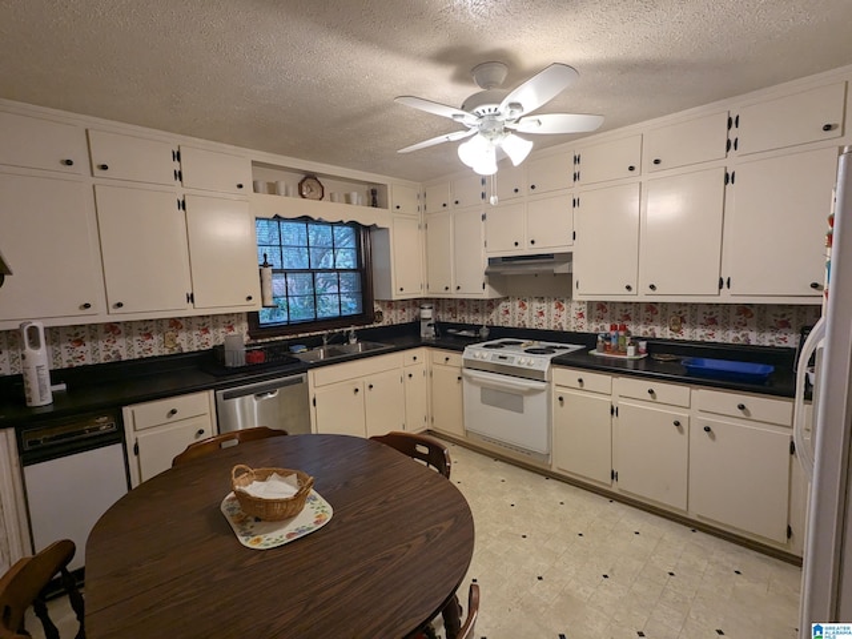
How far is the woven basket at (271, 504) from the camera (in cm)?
113.3
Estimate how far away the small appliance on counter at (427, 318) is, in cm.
405.5
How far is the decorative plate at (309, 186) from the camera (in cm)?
327.7
